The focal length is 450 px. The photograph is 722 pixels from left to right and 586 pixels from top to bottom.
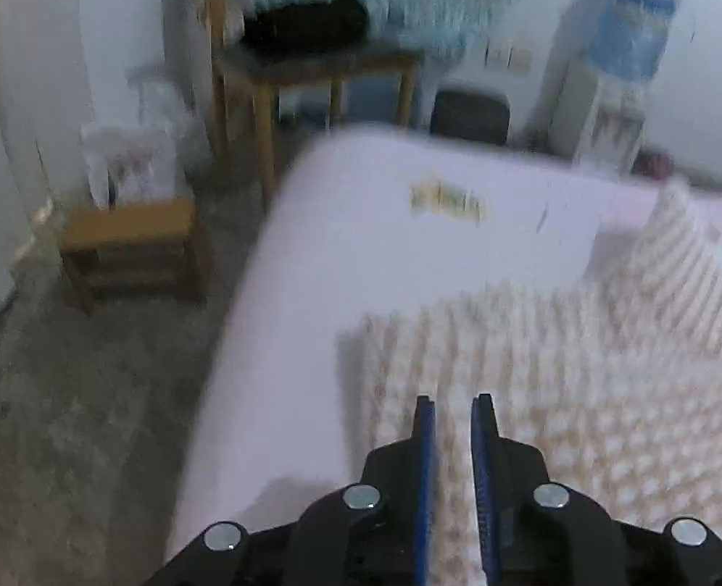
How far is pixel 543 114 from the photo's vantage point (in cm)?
148.9

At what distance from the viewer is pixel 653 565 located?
2.15 inches

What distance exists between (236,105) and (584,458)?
1378mm

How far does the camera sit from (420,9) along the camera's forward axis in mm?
1286

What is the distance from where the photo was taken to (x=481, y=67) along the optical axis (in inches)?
55.42

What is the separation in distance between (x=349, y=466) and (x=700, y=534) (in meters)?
0.16

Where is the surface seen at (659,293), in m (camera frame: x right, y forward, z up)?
(0.188, 0.237, 0.001)

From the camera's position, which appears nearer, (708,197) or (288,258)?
(288,258)

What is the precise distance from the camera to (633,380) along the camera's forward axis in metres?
0.17

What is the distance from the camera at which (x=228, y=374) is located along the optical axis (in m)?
0.23

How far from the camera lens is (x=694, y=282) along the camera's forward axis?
0.776 feet

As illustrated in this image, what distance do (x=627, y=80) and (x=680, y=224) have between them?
1290 millimetres

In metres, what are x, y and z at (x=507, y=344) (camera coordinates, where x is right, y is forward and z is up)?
(0.069, 0.200, -0.024)

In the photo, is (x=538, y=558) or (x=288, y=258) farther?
(x=288, y=258)

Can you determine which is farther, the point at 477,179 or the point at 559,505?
the point at 477,179

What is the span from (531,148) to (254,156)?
1017 millimetres

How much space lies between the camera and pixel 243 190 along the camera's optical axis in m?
1.18

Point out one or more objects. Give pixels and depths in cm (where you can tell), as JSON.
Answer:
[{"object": "large beige-and-white checked garment", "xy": [661, 417], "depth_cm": 15.6}, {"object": "wooden stool", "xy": [133, 245]}, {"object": "water dispenser", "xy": [623, 57]}, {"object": "wooden chair", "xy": [313, 62], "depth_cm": 81.2}, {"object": "lilac bed sheet", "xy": [385, 222], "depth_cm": 31.9}]
